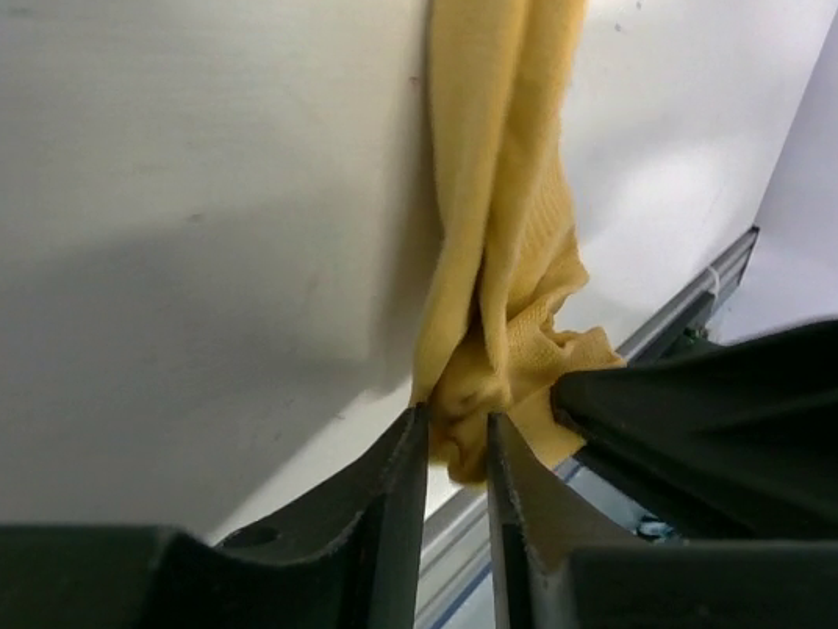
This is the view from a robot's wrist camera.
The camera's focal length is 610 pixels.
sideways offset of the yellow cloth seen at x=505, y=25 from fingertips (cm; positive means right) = 1
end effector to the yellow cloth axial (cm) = 4
